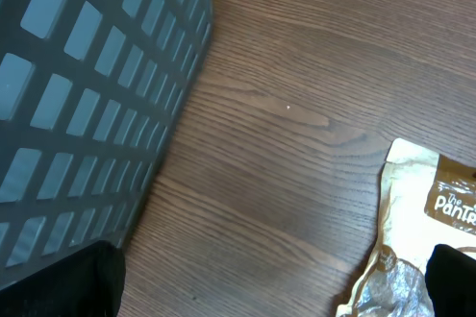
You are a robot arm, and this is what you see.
Relative to the tan Pantree snack pouch seen at (457,206), is a leftward gripper move in the camera view a move toward or away from it?
away from

To keep the tan Pantree snack pouch seen at (457,206) in view, which half of the photo should you cover, the left or right?
left

Pushing the grey lattice basket seen at (83,45) leftward: does that bring it nearer the image centre?
no

Which image half, right or left, should the arm drop a lid in so it is on the other side from the part of the grey lattice basket seen at (83,45)?
right

